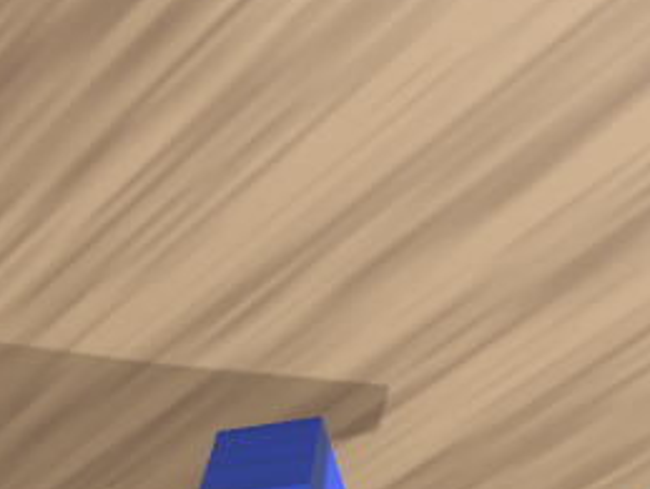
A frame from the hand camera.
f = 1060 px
1. How far does the camera sit from the point at <169, 312>? Measure in meters. Just the number.
0.179
2. Distance between the point at <169, 312> and the point at <410, 226> please
Measure in meters. Just the number.
0.044
3. If you measured from the camera, would the point at <56, 56> or the point at <181, 382> be closer?
point at <56, 56>
4. How far would I have to move to get from the point at <181, 382> to the point at <302, 244> in a straight line? Measure in meters. Just the number.
0.035
5. What depth does the camera see the point at <410, 226> at? Measure in meters. Just the number.
0.167
6. Looking at this photo, what's the depth of the point at <302, 244>? Measure in meters. Just the number.
0.171
7. what is distance of the point at <114, 196> to the camera
Measure in meters. Just the number.
0.170
